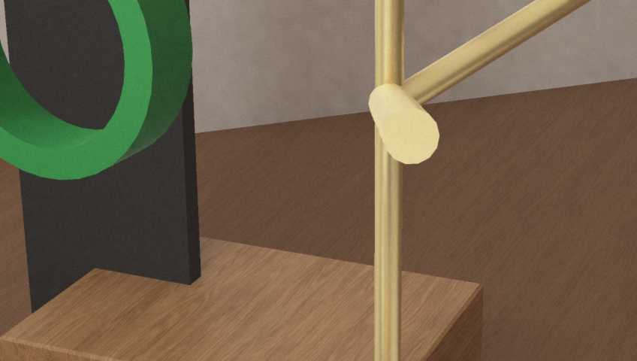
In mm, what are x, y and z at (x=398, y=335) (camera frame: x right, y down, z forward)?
(25, 49, 470)

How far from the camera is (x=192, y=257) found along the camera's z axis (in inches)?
80.05

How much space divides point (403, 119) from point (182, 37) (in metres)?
0.192

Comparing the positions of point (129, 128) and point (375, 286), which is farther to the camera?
point (129, 128)

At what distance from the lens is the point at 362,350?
1854mm

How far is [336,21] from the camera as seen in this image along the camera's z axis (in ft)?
11.255

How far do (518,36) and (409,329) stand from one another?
1.468m

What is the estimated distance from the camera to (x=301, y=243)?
2.806 meters

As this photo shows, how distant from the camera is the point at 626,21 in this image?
3.701m

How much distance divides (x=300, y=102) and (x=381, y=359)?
3007 mm

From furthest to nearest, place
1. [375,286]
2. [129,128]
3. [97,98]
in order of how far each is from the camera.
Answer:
[97,98] > [129,128] > [375,286]

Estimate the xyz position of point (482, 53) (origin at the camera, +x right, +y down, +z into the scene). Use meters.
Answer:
(0.050, -0.039, 0.452)

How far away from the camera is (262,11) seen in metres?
3.360

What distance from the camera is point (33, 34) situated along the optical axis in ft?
6.567

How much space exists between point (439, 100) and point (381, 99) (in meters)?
3.222

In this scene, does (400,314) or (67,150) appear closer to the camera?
(400,314)

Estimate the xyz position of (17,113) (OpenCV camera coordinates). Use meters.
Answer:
(-0.110, -0.024, 0.541)

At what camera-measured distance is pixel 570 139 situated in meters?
3.336

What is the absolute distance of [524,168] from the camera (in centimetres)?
316.5

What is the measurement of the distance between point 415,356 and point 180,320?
1.043ft

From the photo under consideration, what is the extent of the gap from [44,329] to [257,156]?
4.534 ft

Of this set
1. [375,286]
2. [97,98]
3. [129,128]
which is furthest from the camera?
[97,98]
